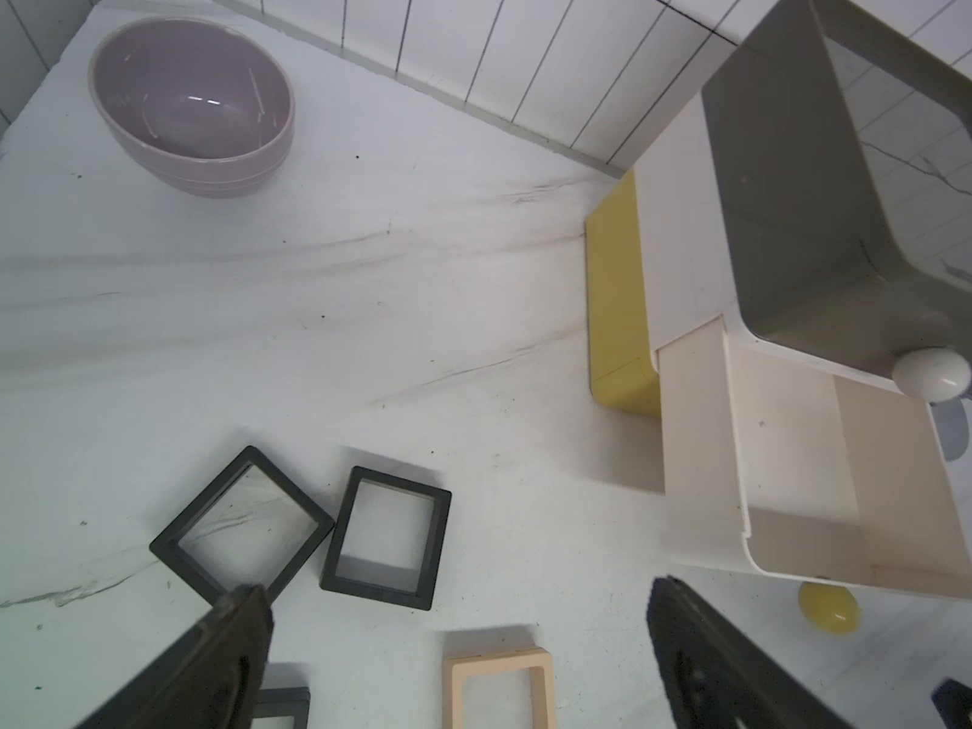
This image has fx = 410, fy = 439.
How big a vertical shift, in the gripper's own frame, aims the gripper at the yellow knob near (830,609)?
down by 230 mm
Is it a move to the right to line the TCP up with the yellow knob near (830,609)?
yep
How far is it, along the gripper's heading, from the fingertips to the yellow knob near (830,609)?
152 mm
